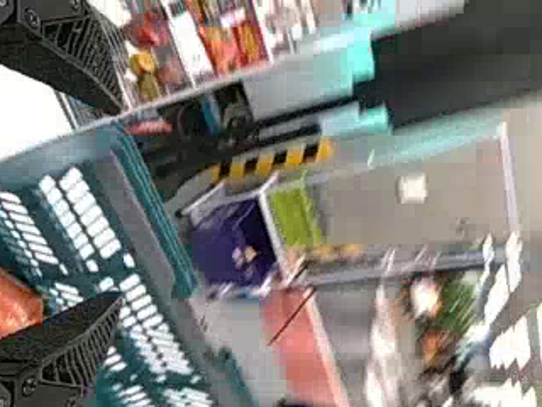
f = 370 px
The range from the camera to point x=322, y=200 is 2.17 m.
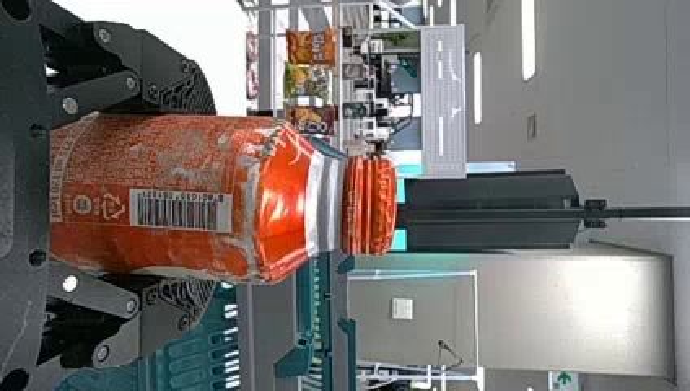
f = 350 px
The range from the camera to the basket at x=267, y=334 is 0.27 m.
